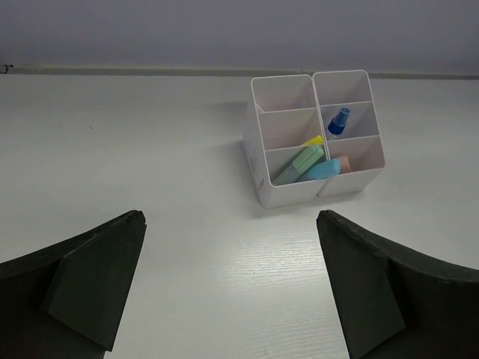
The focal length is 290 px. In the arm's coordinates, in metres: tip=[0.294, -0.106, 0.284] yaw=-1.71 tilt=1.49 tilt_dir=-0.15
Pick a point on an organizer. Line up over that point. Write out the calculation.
Organizer: at (273, 123)
Spot straight below the gripper: (211, 315)
Error right in the image ≈ 0.073 m
Error up in the image ≈ 0.248 m
Image right, in the arm's axes = (cos(yaw), sin(yaw)) = (cos(-1.71), sin(-1.71)) = (-0.139, -0.990)
Image up, in the arm's axes = (-sin(yaw), cos(yaw)) = (0.990, -0.139)
Move = error right * image right + error up * image up = 0.073 * (-0.139, -0.990) + 0.248 * (0.990, -0.139) = (0.235, -0.107) m
Target = tip + move = (0.294, -0.106) + (0.235, -0.107) = (0.529, -0.213) m
Distance to move = sqrt(0.235^2 + (-0.107)^2) = 0.258 m
Lined up to begin with (within 0.02 m)? 0.258 >= 0.02, so no
